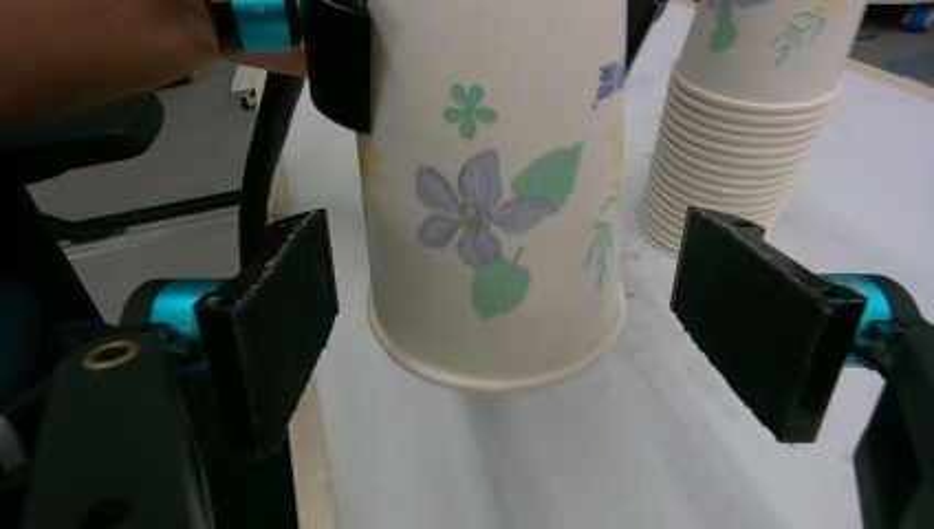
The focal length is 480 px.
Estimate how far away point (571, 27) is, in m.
0.077
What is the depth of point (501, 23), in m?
0.074
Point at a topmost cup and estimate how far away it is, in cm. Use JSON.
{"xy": [767, 47], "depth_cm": 19.2}
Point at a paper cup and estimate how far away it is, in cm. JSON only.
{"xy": [492, 148], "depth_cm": 8.4}
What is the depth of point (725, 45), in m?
0.200
